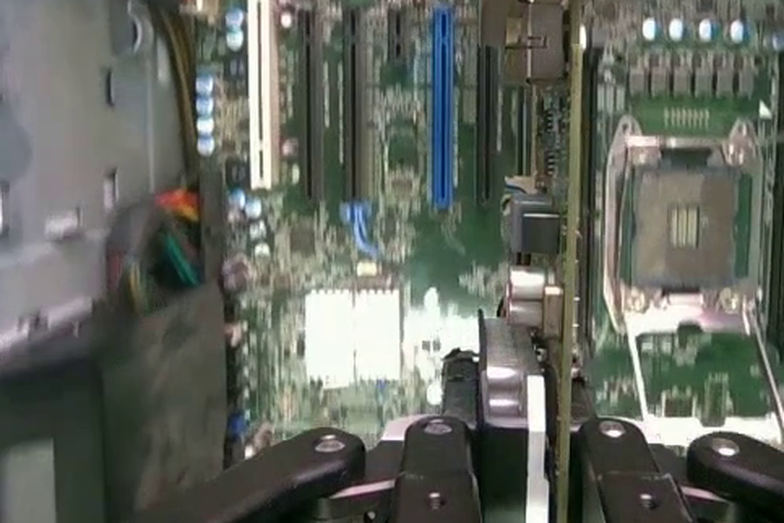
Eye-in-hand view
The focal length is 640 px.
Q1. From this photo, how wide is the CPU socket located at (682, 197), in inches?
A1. 3.0in

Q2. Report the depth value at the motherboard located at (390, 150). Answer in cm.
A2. 30.1cm

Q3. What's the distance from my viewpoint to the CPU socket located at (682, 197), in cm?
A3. 30.4cm

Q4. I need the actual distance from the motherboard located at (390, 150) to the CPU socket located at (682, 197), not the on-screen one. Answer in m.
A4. 0.140m

